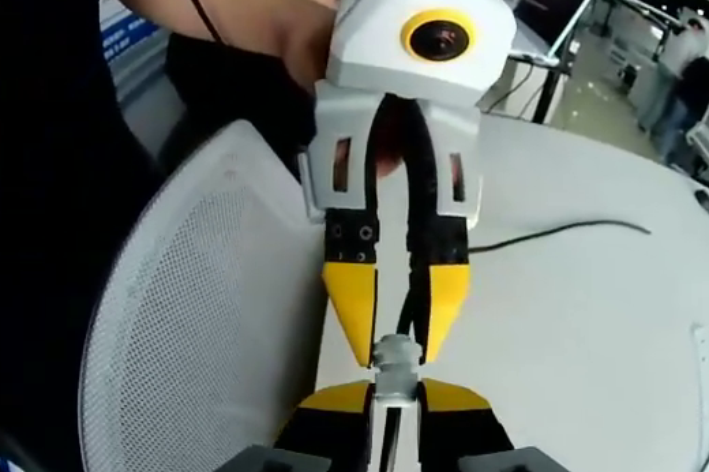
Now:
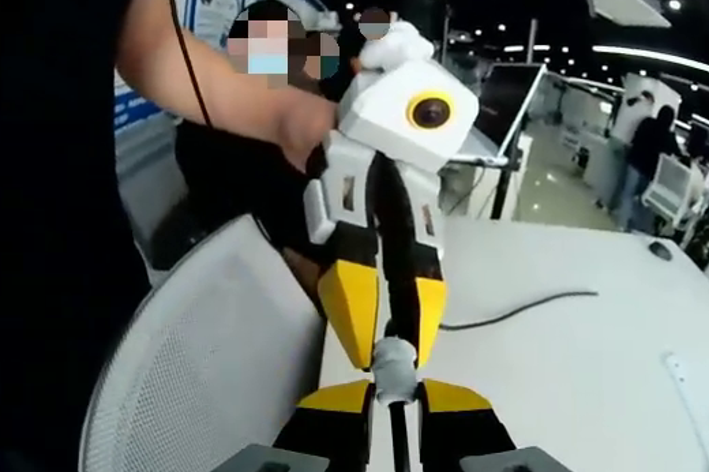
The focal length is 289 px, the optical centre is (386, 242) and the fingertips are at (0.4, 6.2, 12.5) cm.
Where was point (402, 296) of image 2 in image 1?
[418, 280]
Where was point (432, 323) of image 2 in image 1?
[445, 320]
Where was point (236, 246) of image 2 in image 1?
[230, 157]
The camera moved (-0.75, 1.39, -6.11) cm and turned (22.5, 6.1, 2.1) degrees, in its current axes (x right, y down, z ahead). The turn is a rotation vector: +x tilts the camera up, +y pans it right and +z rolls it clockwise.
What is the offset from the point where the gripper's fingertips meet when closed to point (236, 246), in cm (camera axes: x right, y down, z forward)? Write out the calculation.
In image 1: (230, 157)
Lens distortion: too large to triangulate
Estimated depth ≈ 29.2 cm
Right of the camera ≈ -16.7 cm
Down from the camera ≈ 0.4 cm
From the fingertips = (right, down, depth) - fingertips = (-16.7, 0.4, 29.2) - (0.4, 6.2, 12.5) = (-17.1, -5.8, 16.7) cm
Would closing now pinch that exact spot? no
